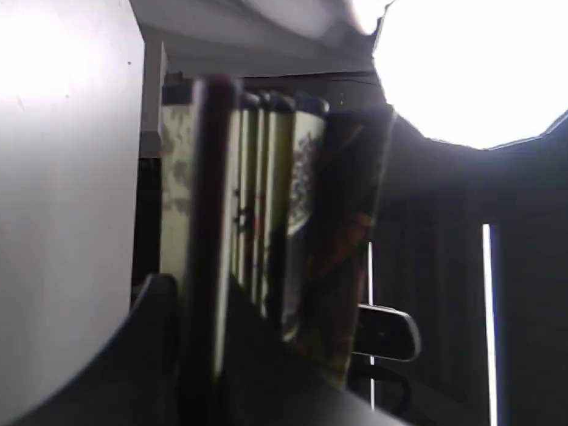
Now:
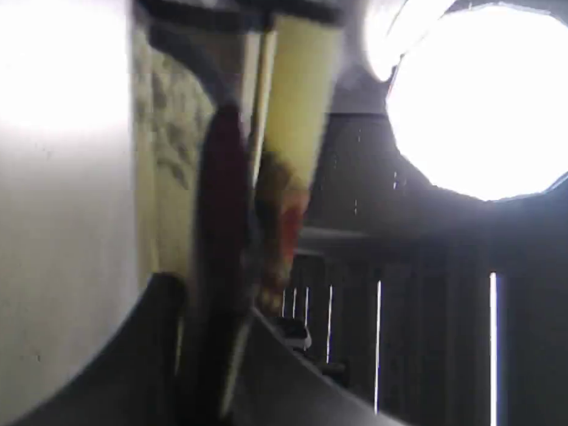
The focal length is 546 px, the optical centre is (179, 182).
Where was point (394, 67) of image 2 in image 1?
[379, 19]
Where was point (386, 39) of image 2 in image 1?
out of view
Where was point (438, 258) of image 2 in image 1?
[428, 215]
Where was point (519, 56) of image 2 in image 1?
out of view
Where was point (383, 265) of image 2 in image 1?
[372, 226]
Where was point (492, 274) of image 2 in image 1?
[485, 225]
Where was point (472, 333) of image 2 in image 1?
[465, 288]
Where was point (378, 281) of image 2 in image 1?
[369, 244]
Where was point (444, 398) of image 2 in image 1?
[440, 354]
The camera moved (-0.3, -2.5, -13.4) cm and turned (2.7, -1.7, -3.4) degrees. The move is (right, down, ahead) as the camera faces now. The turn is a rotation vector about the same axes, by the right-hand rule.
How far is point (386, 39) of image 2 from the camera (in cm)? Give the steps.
In image 1: out of view, so can't triangulate
Depth ≈ 267.0 cm
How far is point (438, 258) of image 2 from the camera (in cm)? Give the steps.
In image 1: (428, 215)
Lens distortion: small
With the camera's turn undone = (428, 215) rotated by (-2.7, 1.7, 3.4) degrees = (446, 257)
Parallax in x = 446 − 438 = 8 px, too small to triangulate
Depth ≈ 472.8 cm
